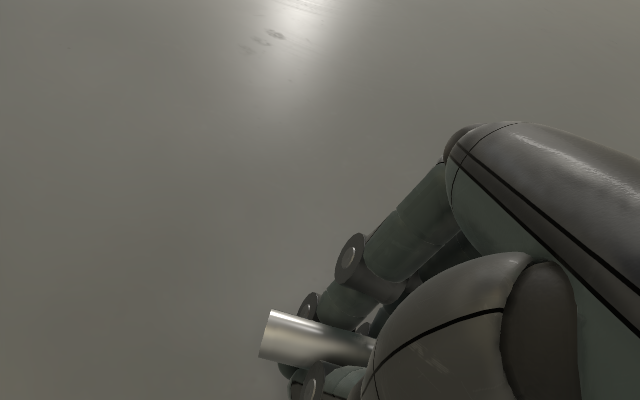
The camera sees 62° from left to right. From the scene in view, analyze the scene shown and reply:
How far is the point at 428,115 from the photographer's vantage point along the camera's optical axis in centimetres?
43.1

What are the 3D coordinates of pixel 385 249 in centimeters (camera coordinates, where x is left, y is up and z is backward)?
(-2.0, -1.5, -16.3)

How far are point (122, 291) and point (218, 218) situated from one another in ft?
0.216

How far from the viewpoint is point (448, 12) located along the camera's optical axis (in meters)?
0.617

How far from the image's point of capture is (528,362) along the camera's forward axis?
8.1 cm

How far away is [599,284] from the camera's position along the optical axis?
0.075m

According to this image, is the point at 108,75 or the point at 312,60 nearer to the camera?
the point at 108,75

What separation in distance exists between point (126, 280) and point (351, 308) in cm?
11.6

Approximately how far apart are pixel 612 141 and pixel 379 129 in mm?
257

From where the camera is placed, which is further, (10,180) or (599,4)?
(599,4)

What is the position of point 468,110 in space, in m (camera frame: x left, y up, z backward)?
(-0.128, 0.077, -0.459)

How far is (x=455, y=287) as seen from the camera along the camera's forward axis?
0.094 m

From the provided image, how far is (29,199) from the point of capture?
0.255 metres

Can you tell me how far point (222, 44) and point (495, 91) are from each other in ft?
0.846

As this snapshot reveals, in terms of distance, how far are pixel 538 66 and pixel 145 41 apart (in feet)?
1.366

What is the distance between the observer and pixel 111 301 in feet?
0.756

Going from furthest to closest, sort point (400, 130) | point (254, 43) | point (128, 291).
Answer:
point (254, 43) > point (400, 130) > point (128, 291)

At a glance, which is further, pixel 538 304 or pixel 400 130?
pixel 400 130

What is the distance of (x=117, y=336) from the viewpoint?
0.220 m

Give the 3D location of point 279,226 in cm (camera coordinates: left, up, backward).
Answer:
(2.2, -1.5, -29.3)

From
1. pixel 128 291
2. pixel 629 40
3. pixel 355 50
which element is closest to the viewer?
pixel 128 291

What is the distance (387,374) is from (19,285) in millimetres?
183

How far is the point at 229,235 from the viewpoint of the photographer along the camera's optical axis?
27.7cm
